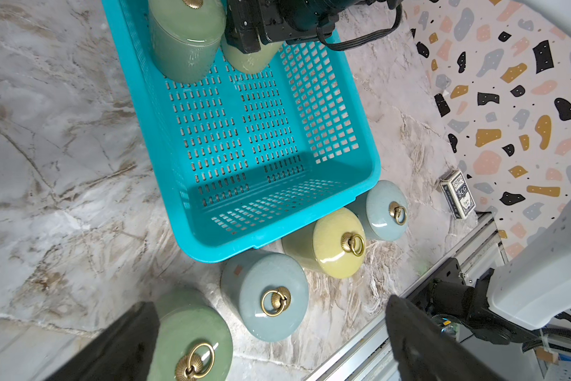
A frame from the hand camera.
Direction to move the gripper sideways, away from the green canister at (x=194, y=346): right.
In the image, the sideways direction toward the teal basket at (x=263, y=152) for the gripper is left.
With the teal basket at (x=263, y=152) as reference, camera depth of the green canister at (x=194, y=346): closer.
Toward the teal basket at (x=263, y=152), the green canister at (x=194, y=346) must move in the image in this vertical direction: up.
